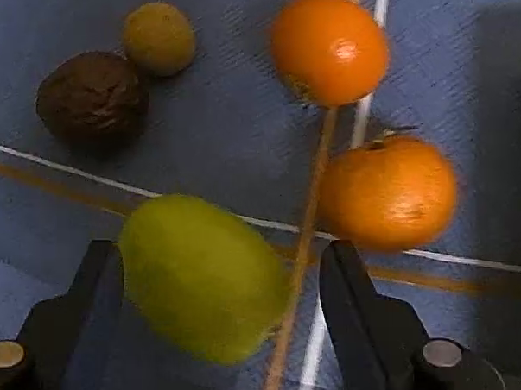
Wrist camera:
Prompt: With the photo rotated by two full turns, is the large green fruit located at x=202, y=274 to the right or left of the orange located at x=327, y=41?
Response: Left

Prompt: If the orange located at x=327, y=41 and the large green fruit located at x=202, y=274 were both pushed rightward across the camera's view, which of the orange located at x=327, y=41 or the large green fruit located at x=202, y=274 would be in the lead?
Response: The orange

